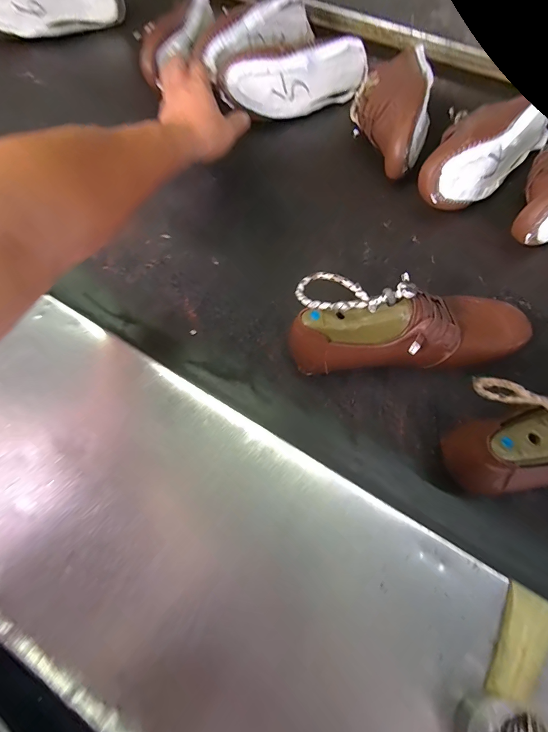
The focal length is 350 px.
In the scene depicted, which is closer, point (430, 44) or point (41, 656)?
point (41, 656)

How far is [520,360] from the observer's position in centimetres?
38.3

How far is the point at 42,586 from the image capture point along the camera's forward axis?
26.9 cm

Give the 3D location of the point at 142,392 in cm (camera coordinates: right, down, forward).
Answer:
(-12.0, 2.4, 32.5)

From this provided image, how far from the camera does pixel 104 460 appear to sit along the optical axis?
30.5 cm

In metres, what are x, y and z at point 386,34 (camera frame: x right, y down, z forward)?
(0.186, -0.550, 0.589)

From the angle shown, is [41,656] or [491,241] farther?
[491,241]

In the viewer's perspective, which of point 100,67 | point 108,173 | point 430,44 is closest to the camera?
point 108,173

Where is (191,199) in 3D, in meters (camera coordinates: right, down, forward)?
(-0.110, -0.221, 0.473)

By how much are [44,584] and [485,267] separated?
0.542 metres

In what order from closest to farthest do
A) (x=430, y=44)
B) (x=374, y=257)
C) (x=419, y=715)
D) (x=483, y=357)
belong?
(x=419, y=715)
(x=483, y=357)
(x=374, y=257)
(x=430, y=44)

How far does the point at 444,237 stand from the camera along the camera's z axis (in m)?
0.451

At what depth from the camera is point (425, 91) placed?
0.442 metres

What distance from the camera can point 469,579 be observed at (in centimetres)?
26.4

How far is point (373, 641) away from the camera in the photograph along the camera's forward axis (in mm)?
251

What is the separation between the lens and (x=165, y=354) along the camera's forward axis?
1.274 feet

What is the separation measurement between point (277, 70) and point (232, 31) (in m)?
0.089

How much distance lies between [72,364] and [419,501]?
13.77 inches

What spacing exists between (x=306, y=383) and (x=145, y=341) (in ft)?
0.602

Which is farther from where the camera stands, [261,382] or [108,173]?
[261,382]

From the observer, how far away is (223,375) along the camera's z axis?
37.8 cm

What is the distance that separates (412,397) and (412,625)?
0.647 feet

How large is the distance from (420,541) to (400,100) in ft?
1.651
